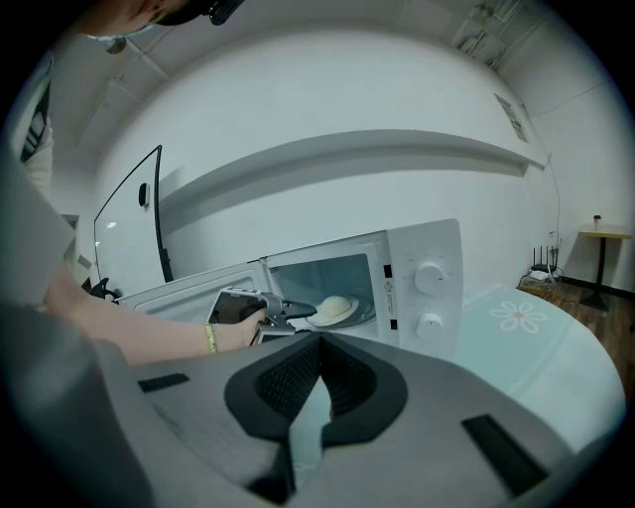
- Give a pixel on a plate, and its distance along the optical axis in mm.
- column 325, row 320, 372 mm
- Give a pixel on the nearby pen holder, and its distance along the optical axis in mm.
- This photo doesn't show any nearby pen holder.
